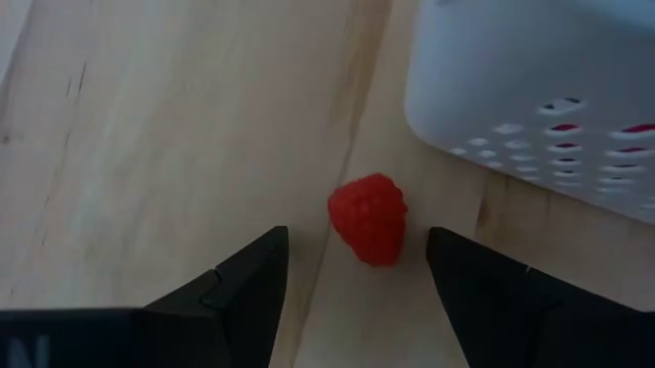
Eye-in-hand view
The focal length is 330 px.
please estimate depth for the red toy raspberry @ (367, 218)
Measure in centimeters. No need to be exact.
=> 10 centimetres
Width of the red toy raspberry @ (367, 218) greater than 3.8 centimetres?
=> No
